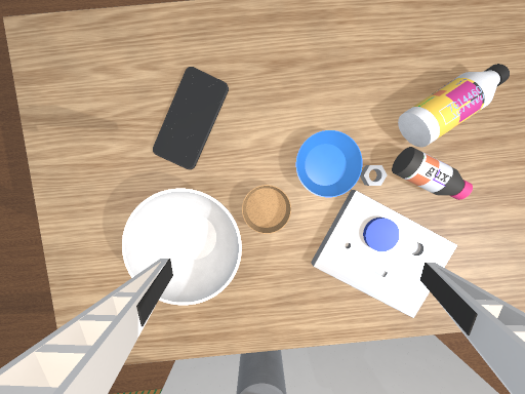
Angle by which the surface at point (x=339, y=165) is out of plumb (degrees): 89
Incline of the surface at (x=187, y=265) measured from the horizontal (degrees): 41
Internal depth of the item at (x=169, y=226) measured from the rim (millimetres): 59
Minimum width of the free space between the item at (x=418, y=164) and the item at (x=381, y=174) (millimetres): 10
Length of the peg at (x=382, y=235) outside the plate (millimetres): 9
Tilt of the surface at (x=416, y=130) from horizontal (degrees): 90
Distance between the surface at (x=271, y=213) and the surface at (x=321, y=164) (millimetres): 112
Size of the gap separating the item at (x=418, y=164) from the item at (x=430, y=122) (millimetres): 6
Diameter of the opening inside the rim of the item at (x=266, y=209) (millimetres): 73
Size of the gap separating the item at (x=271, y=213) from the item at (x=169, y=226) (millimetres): 21
